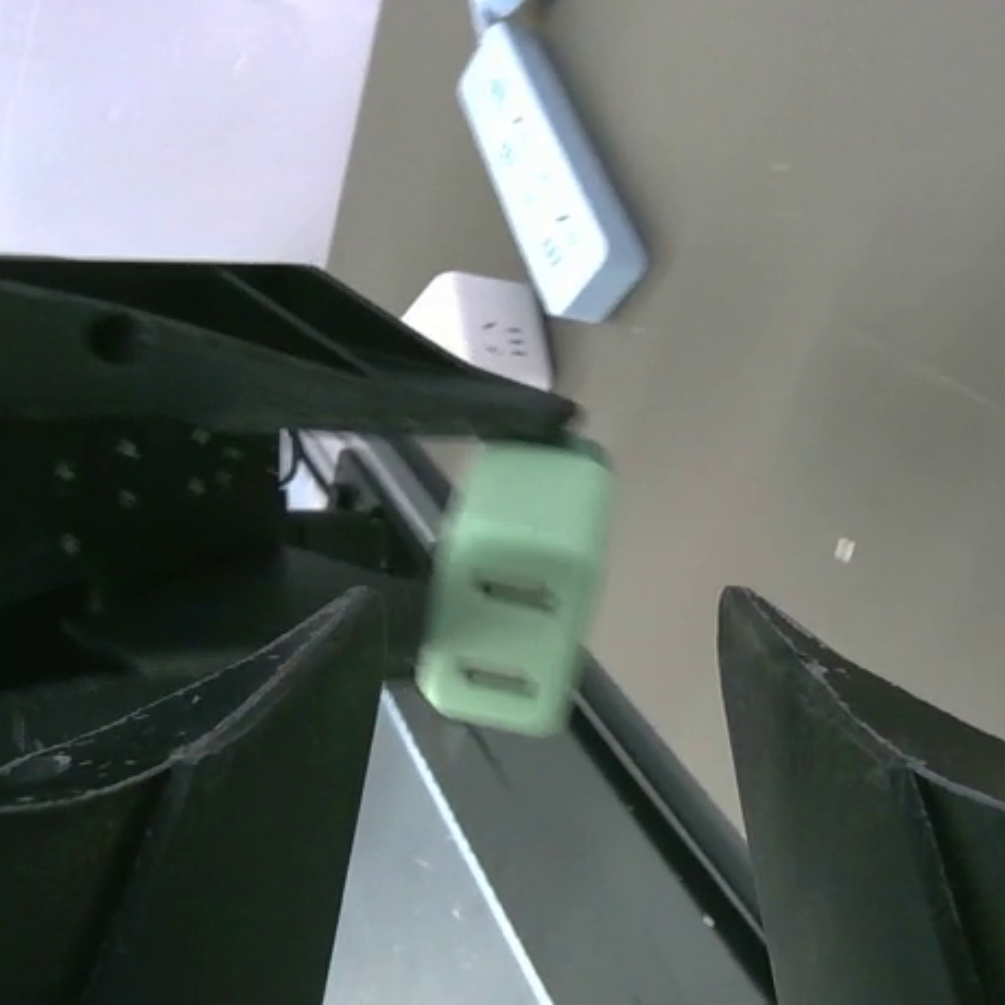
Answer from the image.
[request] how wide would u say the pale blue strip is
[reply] 5.3 cm
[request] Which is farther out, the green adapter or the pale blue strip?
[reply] the pale blue strip
